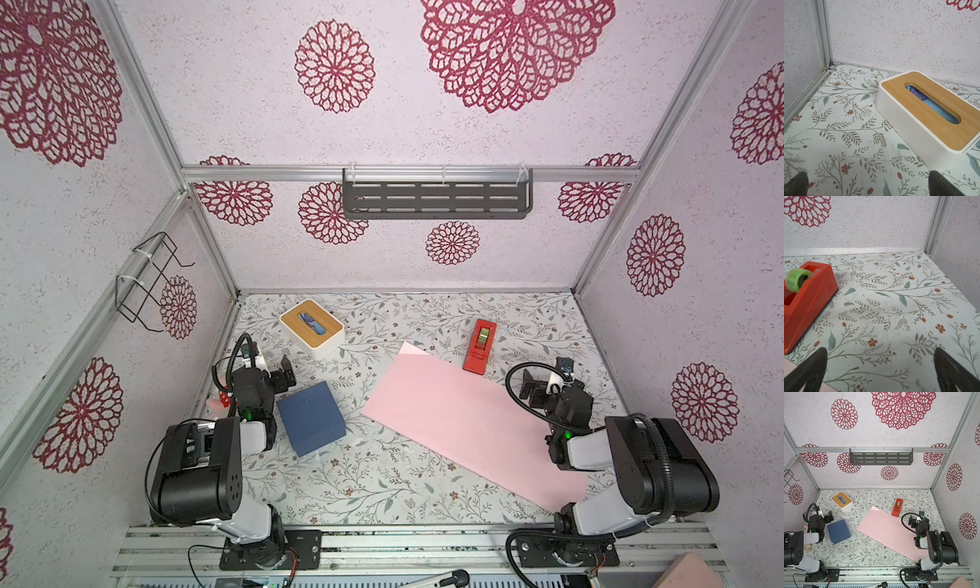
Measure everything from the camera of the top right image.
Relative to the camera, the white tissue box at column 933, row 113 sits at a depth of eight inches.
